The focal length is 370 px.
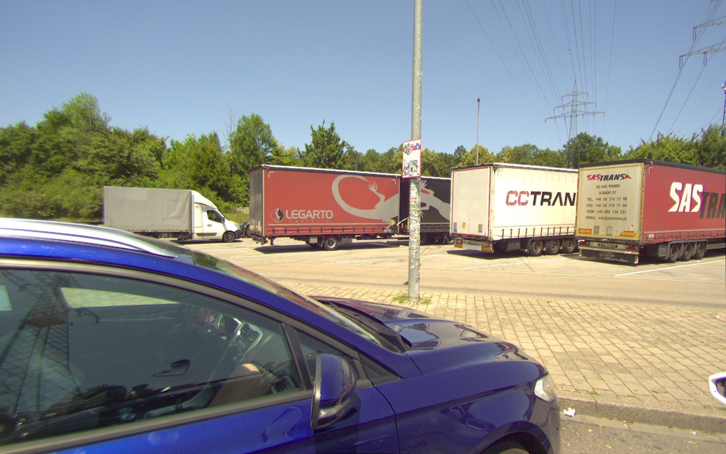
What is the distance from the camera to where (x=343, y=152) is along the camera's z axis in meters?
45.9

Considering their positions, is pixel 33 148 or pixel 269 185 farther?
pixel 33 148

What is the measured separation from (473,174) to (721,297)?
975cm

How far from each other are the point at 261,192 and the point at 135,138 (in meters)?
36.4

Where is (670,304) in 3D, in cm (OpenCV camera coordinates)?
(528, 124, 644)

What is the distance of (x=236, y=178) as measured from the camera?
4070 centimetres

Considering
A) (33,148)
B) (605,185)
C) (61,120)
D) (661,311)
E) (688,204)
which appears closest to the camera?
(661,311)

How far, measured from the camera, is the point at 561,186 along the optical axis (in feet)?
60.1

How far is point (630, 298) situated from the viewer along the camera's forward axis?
24.9 feet

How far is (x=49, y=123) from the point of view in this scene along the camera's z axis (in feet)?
166

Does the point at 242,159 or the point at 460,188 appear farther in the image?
the point at 242,159

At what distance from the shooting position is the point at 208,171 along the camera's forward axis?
1439 inches

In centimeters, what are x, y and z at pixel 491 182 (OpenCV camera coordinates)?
(534, -193, 1583)

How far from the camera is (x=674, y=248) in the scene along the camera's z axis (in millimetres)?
16211

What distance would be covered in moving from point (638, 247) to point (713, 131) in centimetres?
3046

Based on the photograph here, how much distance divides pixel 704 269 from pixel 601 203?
3957mm

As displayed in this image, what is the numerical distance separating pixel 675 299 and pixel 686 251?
1210 cm

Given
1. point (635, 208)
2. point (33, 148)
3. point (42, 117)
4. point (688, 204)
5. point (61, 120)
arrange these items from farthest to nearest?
1. point (61, 120)
2. point (42, 117)
3. point (33, 148)
4. point (688, 204)
5. point (635, 208)

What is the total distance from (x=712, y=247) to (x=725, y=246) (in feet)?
2.87

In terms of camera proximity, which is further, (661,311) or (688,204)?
(688,204)

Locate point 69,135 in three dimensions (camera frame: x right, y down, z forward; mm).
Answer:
(-34114, -10445, 42893)

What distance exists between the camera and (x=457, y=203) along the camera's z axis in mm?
17419

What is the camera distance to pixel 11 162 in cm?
3701
